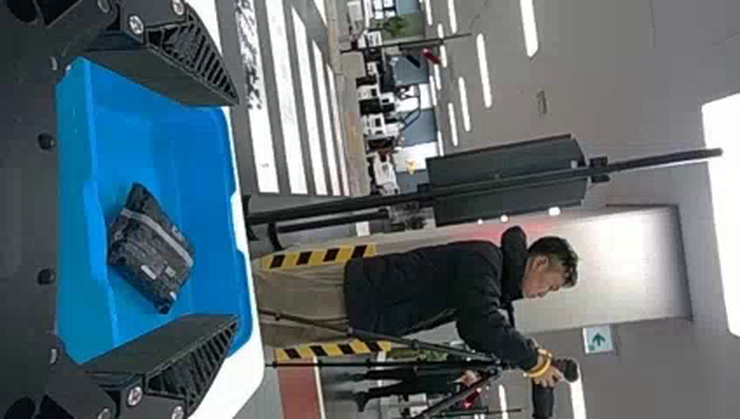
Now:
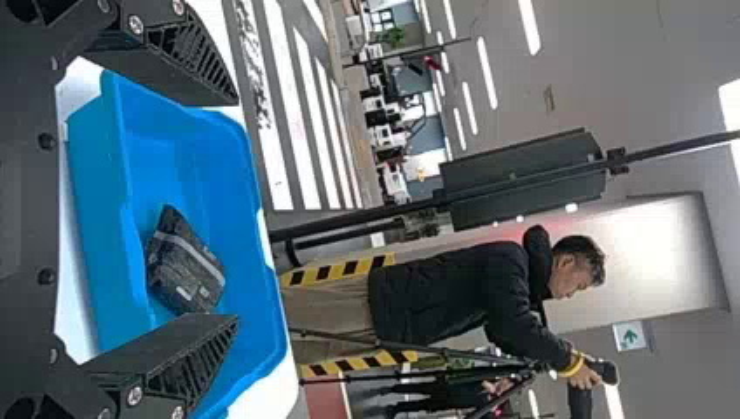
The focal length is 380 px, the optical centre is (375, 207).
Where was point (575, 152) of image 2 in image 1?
[559, 158]
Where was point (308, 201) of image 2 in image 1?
[294, 185]
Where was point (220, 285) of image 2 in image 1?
[187, 266]
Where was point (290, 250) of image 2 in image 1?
[273, 233]
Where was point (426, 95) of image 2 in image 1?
[422, 87]
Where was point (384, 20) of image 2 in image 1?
[386, 7]
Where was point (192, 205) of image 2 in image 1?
[165, 184]
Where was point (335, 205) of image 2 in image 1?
[322, 191]
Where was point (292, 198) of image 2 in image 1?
[278, 181]
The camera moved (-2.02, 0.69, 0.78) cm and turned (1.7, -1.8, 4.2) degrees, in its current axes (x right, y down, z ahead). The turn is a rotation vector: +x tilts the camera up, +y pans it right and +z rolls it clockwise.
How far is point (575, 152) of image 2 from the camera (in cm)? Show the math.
Same point in image 1: (559, 158)
Lens distortion: small
Corrected for the turn = (559, 158) rotated by (-1.7, 1.8, -4.2) degrees = (569, 155)
Disparity in x = 569 - 575 = -6 px, too small to triangulate
Depth ≈ 167.2 cm
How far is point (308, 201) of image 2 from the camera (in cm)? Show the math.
Same point in image 1: (294, 185)
Lens distortion: small
Corrected for the turn = (294, 185) rotated by (-1.7, 1.8, -4.2) degrees = (306, 202)
Disparity in x = 306 - 308 = -2 px, too small to triangulate
Depth ≈ 357.2 cm
